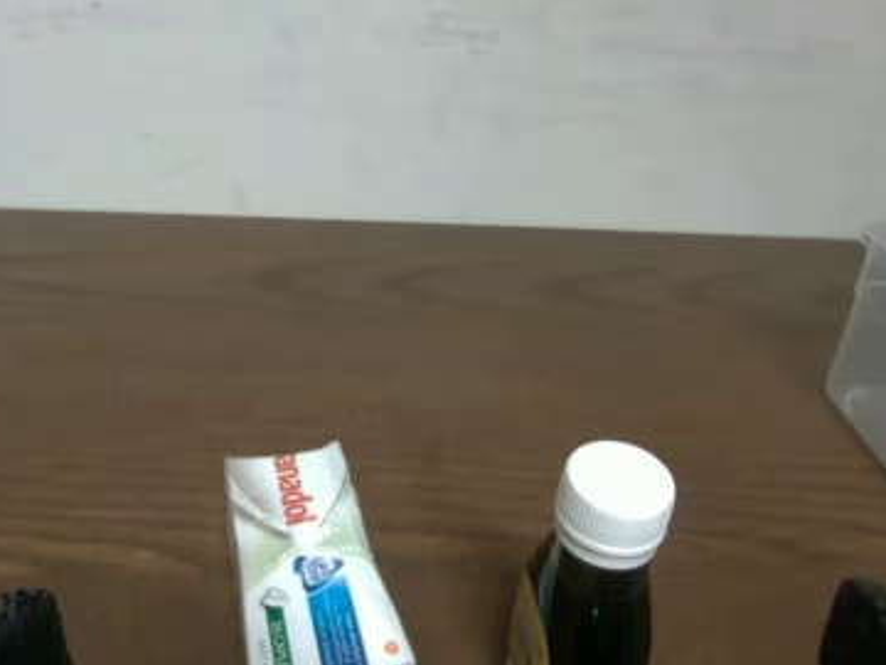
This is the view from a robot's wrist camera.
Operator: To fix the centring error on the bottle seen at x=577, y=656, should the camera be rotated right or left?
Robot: right
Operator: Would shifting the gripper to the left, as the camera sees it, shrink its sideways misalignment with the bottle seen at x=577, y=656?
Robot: no
